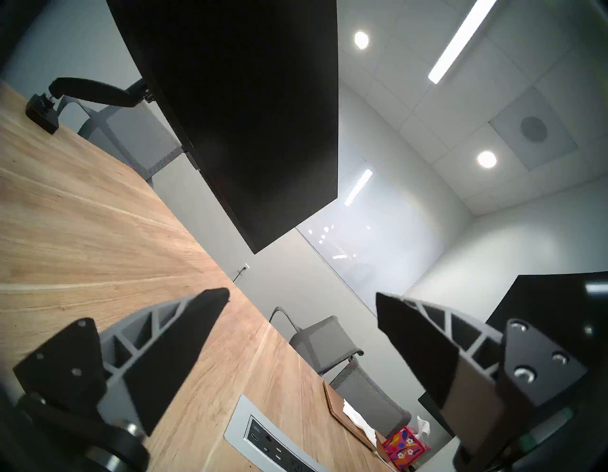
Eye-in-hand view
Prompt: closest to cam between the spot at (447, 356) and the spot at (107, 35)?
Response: spot at (447, 356)

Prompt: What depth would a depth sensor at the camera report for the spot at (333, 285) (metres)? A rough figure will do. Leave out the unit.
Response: 2.6

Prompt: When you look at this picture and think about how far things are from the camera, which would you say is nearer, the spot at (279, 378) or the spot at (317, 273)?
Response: spot at (279, 378)

